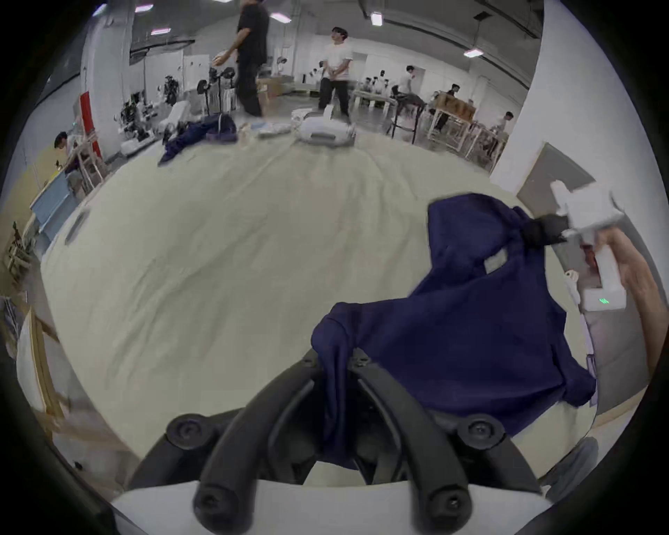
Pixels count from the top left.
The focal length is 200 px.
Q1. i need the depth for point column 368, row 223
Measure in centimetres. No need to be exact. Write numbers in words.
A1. Thirty-two centimetres.

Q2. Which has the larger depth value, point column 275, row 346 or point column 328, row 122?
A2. Point column 328, row 122.

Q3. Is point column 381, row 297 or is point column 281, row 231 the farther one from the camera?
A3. Point column 281, row 231.

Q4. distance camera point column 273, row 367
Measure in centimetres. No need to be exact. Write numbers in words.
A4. Eighteen centimetres.

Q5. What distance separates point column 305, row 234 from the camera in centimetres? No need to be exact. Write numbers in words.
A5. Twenty-nine centimetres.

